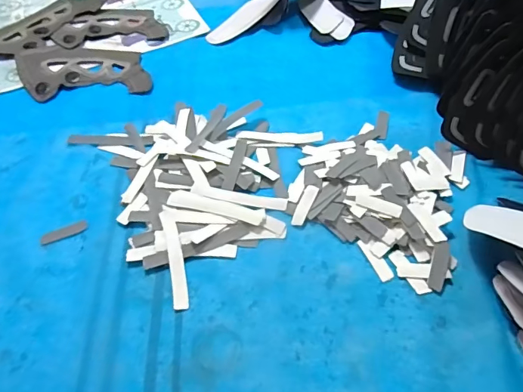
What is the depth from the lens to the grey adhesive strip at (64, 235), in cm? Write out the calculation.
Edges: (40, 241), (87, 224)
Physical size parallel to the image plane ≈ 5.3 cm
Size in pixels = √((87 - 40)² + (241 - 224)²) = 50 px
Focal length ≈ 430 px
Depth = focal length × physical size / size in pixels = 430 × 5.3 / 50 = 45.6 cm
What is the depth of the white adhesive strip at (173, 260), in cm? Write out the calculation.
Edges: (167, 210), (182, 311)
Physical size parallel to the image plane ≈ 10.0 cm
Size in pixels = √((182 - 167)² + (311 - 210)²) = 102 px
Depth = focal length × physical size / size in pixels = 430 × 10.0 / 102 = 42.2 cm
